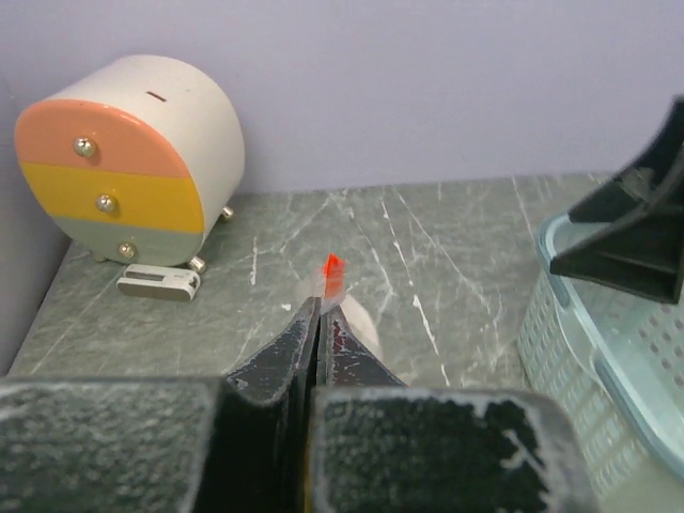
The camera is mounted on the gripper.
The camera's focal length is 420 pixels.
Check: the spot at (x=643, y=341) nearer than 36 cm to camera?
No
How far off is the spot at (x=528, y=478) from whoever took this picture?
Approx. 3.1 cm
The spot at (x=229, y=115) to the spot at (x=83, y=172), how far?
Approx. 19.8 cm
